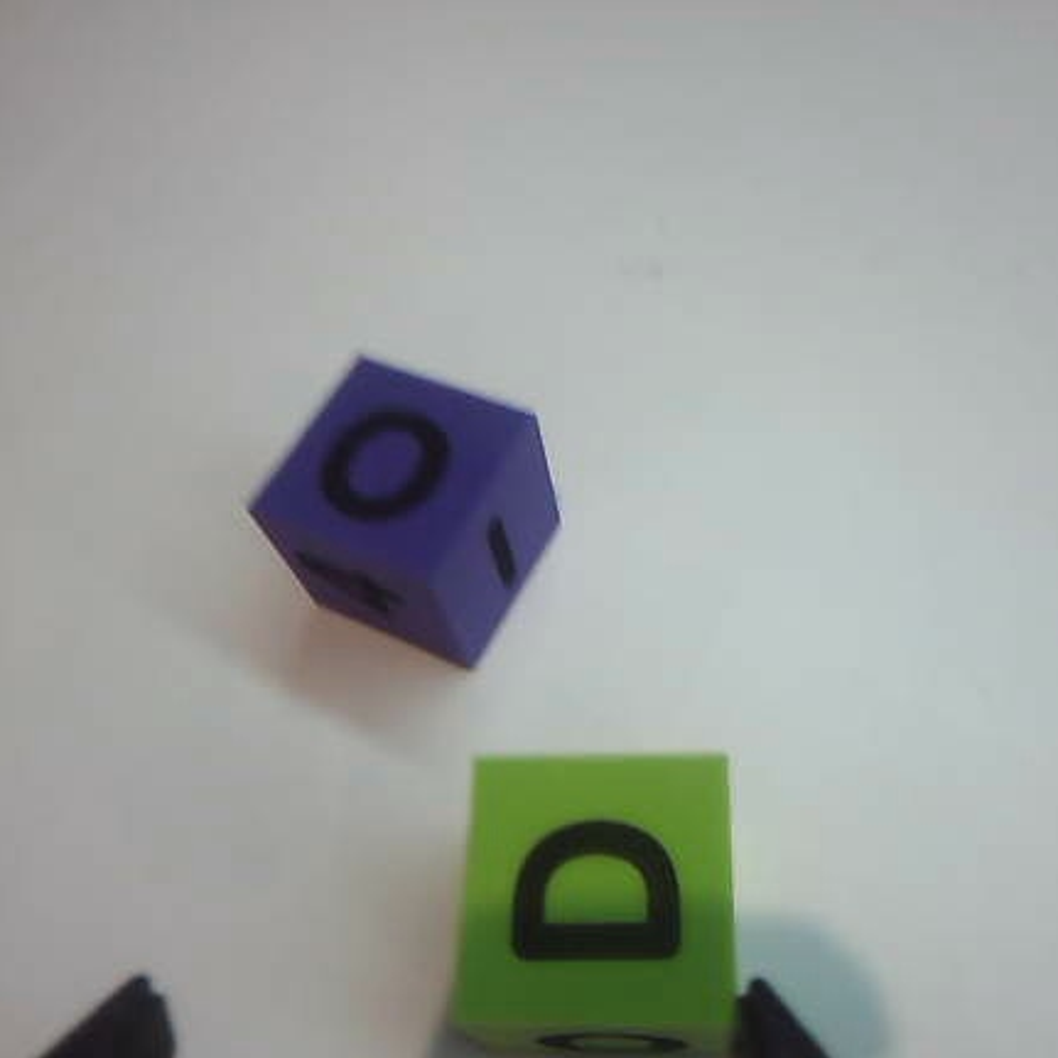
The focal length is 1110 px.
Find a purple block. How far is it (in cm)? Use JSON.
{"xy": [411, 504], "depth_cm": 25.7}
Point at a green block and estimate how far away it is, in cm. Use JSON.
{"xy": [597, 938], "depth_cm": 20.5}
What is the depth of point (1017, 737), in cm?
26.3
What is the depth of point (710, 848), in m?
0.211
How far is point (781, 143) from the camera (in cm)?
36.8
